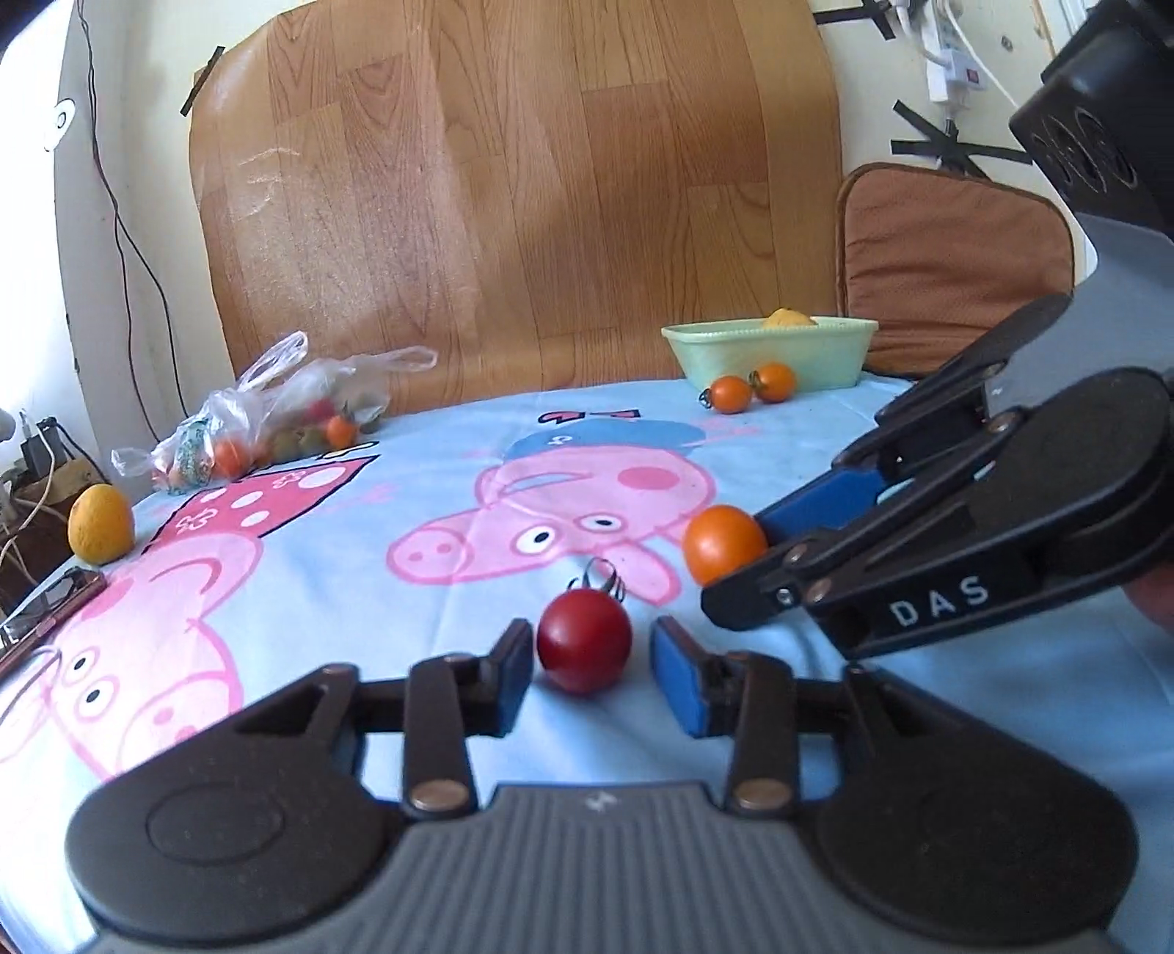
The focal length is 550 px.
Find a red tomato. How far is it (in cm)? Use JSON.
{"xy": [585, 630], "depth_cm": 14.2}
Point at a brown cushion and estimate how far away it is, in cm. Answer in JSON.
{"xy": [939, 253], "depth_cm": 48.0}
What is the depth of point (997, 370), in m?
0.12
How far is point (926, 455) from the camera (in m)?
0.15
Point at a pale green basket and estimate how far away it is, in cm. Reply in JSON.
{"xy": [825, 356], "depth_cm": 39.0}
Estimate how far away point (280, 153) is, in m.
0.46
